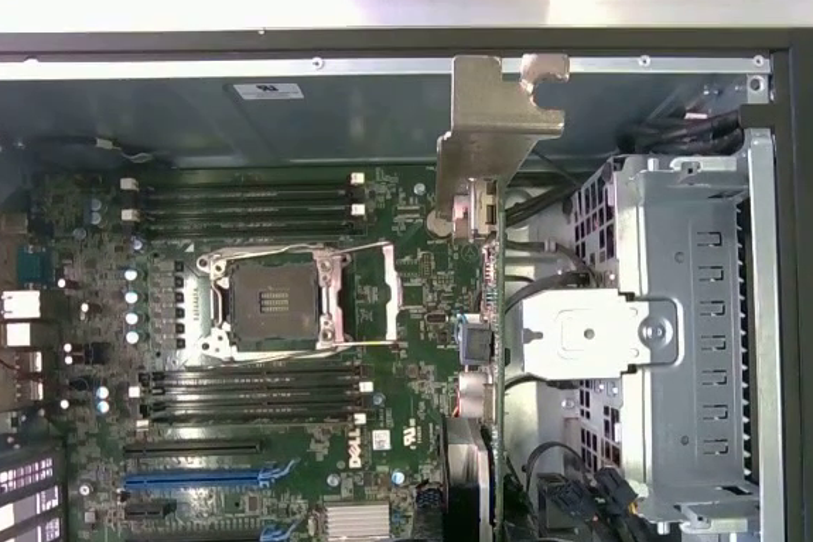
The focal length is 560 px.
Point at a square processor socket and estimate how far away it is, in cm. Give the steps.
Pixel: (273, 300)
Opposite edges: (229, 303), (317, 301)
Size in the image = √((317 - 229)² + (303 - 301)²) = 88 px
Physical size ≈ 5.8 cm
Depth = focal length · physical size / size in the image = 560 · 5.8 / 88 = 36.9 cm
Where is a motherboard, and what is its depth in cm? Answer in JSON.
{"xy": [258, 368], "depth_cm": 37.1}
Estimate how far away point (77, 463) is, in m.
0.369
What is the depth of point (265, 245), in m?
0.372
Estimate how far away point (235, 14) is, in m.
0.391
